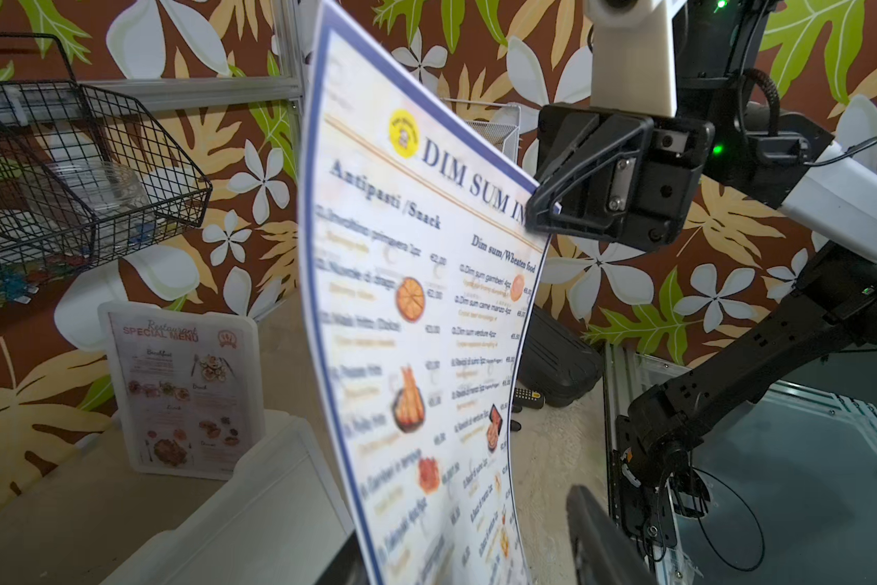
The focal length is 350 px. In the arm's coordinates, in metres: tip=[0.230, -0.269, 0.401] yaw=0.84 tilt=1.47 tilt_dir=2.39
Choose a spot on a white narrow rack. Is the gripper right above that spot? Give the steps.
White narrow rack: at (232, 512)
Where the gripper would land: (474, 567)
Gap right in the image: about -0.170 m
Gap up in the image: about 0.092 m
Image right, in the arm's axes = (cos(yaw), sin(yaw)) = (cos(0.84), sin(0.84)) = (0.667, 0.745)
Image up, in the arm's axes = (-sin(yaw), cos(yaw)) = (-0.745, 0.667)
Move = gap right * image right + gap up * image up = -0.170 * (0.667, 0.745) + 0.092 * (-0.745, 0.667) = (-0.182, -0.065) m
New position = tip + move = (0.230, -0.269) + (-0.182, -0.065) = (0.048, -0.334) m
Distance to move = sqrt((-0.182)^2 + (-0.065)^2) = 0.193 m
Lined up (within 0.02 m)? 0.193 >= 0.02, so no
